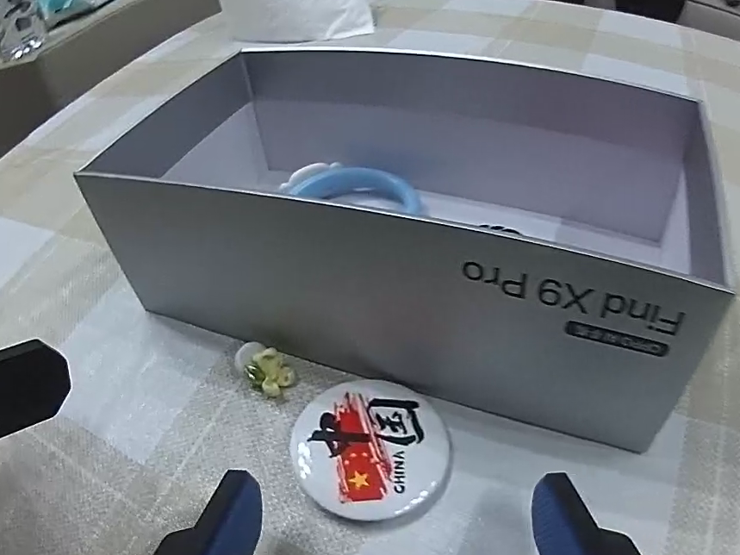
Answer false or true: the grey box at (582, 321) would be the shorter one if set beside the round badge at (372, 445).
False.
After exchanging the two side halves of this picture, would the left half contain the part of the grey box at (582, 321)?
Yes.
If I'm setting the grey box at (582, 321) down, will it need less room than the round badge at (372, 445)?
No.
